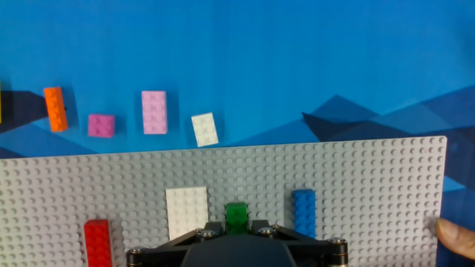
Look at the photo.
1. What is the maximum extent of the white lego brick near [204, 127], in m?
0.024
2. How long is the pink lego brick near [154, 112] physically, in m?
0.032
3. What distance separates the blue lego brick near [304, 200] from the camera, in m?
0.270
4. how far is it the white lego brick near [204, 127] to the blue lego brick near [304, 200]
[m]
0.100
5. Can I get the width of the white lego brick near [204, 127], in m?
0.016
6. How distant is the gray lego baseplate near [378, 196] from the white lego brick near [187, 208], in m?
0.160
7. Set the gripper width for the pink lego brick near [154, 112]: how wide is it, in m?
0.018
